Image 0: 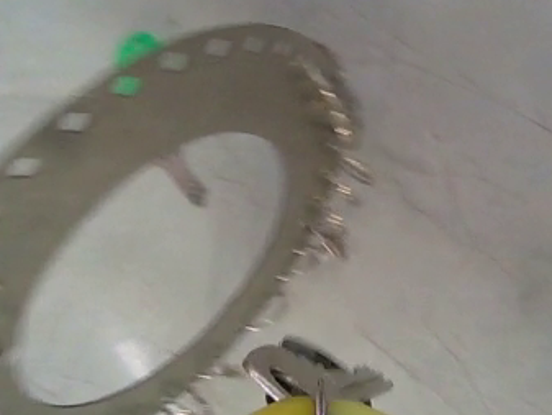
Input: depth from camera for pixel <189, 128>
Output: 139 millimetres
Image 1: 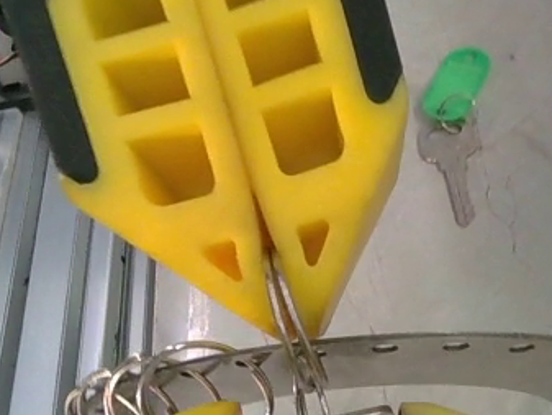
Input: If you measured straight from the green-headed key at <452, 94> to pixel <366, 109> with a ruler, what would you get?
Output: 218 millimetres
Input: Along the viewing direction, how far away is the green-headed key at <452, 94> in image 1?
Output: 292 millimetres
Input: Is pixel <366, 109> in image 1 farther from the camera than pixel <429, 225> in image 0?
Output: no
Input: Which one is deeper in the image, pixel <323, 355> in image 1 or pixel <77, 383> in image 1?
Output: pixel <77, 383> in image 1
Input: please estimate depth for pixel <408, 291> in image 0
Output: 229 millimetres
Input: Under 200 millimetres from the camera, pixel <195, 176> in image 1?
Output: yes
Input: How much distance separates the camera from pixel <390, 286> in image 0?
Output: 231 millimetres
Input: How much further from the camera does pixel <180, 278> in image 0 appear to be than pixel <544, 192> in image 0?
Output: 39 millimetres
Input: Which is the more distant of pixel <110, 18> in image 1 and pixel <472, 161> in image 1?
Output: pixel <472, 161> in image 1
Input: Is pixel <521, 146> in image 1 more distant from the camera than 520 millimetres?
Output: no
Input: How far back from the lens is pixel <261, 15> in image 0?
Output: 286 millimetres
